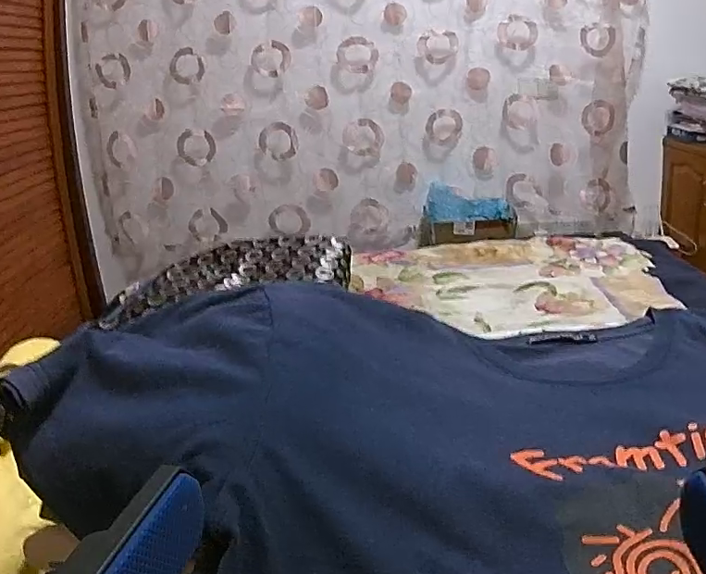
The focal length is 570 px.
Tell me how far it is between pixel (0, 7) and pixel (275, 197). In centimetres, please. Straight line: 138.1cm.
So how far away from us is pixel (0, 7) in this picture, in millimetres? Roughly 883mm from the viewpoint.
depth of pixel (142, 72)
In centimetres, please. The depth is 199.9cm.
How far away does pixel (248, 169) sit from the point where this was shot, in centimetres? Close to 214.3cm.
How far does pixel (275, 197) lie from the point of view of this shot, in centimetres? About 218.1cm from the camera.
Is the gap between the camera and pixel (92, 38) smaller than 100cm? Nope
